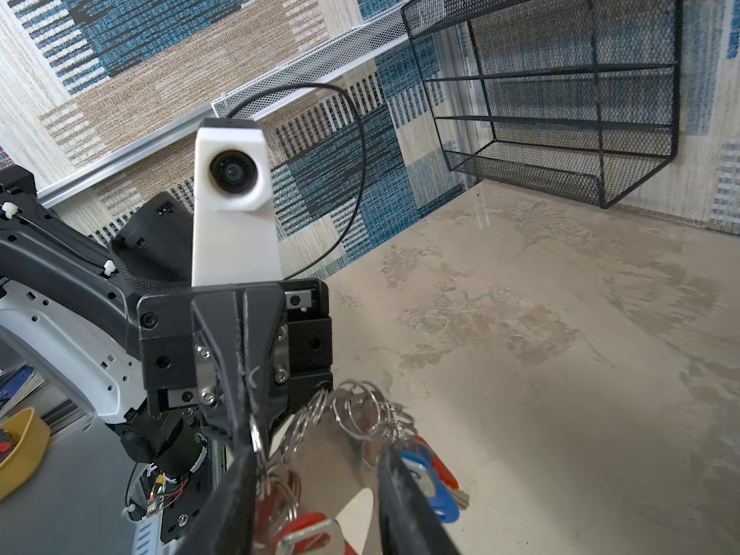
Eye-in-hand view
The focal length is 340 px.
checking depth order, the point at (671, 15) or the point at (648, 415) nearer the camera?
point at (648, 415)

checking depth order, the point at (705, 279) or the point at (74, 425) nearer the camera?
point at (705, 279)

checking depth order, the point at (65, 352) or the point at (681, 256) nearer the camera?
point at (65, 352)

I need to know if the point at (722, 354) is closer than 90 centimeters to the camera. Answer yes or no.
Yes.

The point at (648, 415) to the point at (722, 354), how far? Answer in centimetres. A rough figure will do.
10

